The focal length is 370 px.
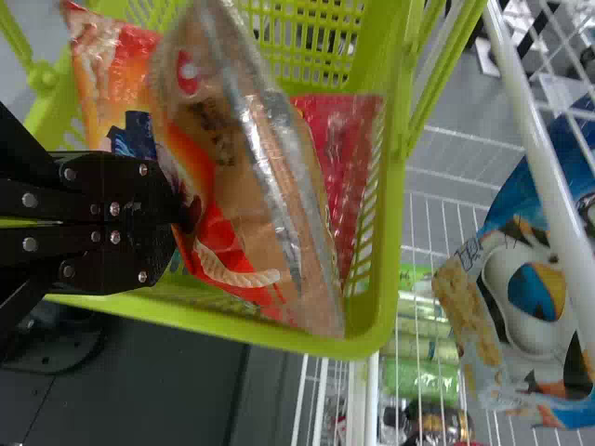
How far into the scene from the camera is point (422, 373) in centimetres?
60.4

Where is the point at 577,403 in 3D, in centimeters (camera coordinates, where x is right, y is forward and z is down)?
(22.2, 29.2, 14.8)

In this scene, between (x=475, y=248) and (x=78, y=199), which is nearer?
(x=78, y=199)

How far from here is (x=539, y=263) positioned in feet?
1.085

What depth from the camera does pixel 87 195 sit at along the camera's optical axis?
12.0 cm

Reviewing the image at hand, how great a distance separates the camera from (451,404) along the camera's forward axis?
58.1cm

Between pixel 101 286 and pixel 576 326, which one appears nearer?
pixel 101 286

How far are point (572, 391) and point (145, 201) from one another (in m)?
0.344

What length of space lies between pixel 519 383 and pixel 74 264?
1.211ft

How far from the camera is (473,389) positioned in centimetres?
39.3

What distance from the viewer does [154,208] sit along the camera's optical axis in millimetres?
156

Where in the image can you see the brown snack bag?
[270,177]

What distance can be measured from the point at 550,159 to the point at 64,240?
0.210 m

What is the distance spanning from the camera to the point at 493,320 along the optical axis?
0.357 metres

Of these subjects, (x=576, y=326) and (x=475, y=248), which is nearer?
(x=576, y=326)

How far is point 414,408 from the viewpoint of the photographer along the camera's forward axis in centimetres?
58.0

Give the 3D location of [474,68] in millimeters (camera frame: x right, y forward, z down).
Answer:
(981, 2063, -869)

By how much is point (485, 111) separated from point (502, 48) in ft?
6.144
